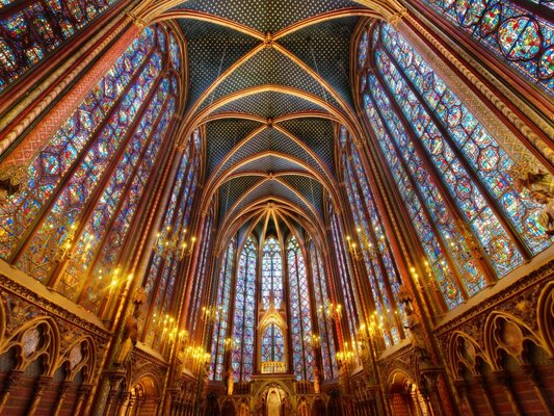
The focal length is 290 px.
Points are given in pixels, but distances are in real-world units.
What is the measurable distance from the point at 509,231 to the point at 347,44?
1195cm

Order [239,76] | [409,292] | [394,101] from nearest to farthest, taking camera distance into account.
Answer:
[409,292], [394,101], [239,76]

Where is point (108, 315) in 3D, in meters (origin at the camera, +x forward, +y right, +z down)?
(8.91, -5.19, 3.31)

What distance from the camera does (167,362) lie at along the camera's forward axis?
41.0ft

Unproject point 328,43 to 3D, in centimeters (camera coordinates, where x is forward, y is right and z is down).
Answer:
(1466, 258, -822)

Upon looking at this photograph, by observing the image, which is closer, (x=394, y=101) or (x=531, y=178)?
(x=531, y=178)

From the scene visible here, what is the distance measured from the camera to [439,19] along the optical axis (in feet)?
27.4

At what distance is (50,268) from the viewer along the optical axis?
6957 mm

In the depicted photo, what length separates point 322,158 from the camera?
1949cm

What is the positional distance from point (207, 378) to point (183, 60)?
57.7ft

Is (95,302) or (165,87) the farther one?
(165,87)

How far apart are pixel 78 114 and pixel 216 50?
28.8 ft

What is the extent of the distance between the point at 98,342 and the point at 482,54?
1239 cm

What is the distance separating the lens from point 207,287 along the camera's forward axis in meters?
19.1

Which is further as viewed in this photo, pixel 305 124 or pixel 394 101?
pixel 305 124

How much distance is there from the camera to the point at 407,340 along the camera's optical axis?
10.3 meters

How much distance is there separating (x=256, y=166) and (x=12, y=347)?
17.6 m

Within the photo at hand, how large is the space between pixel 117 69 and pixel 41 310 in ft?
25.7

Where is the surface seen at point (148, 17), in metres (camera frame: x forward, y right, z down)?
(9.61, -4.27, -6.31)

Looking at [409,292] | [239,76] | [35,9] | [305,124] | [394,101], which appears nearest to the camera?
[35,9]

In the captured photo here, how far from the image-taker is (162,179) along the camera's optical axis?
472 inches

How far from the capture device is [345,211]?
17.2 meters

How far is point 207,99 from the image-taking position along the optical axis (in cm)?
1571
